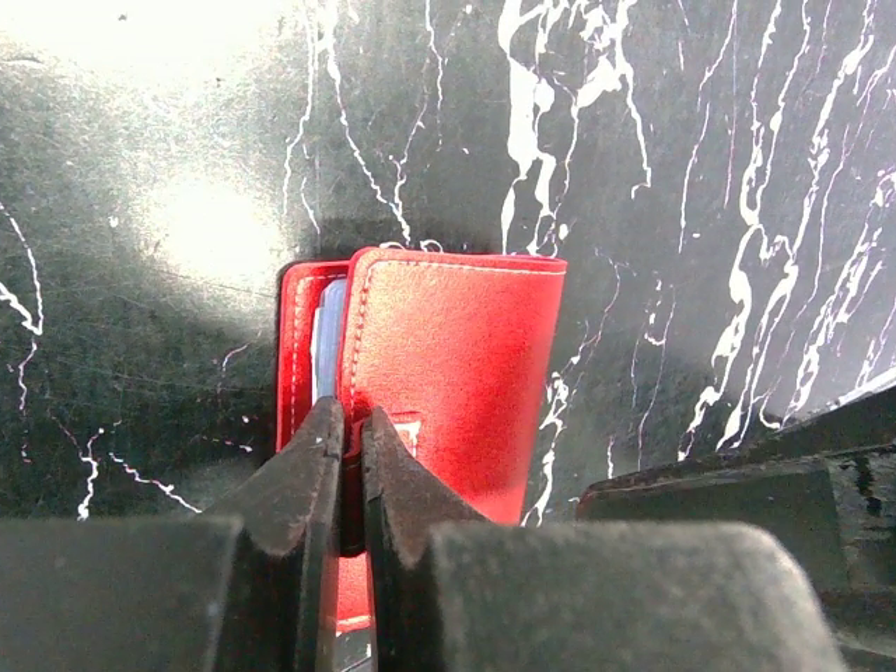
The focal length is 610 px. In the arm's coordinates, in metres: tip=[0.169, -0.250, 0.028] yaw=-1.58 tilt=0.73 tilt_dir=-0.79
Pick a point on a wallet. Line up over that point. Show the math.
Wallet: pixel (447, 325)
Where the gripper would land: (318, 388)
Offset right in the picture ≈ 0.025 m
Offset up in the picture ≈ 0.020 m
Picture right, in the arm's axes = (cos(yaw), sin(yaw)) = (cos(-1.58), sin(-1.58)) = (-0.009, -1.000)
Picture up, in the arm's axes = (-sin(yaw), cos(yaw)) = (1.000, -0.009)
Move = offset right * picture right + offset up * picture up = 0.025 * (-0.009, -1.000) + 0.020 * (1.000, -0.009) = (0.020, -0.025) m
New position = tip + move = (0.169, -0.250) + (0.020, -0.025) = (0.189, -0.275) m
Length of the move = sqrt(0.020^2 + (-0.025)^2) = 0.032 m
Lined up before the move (within 0.02 m)? 0.032 >= 0.02, so no
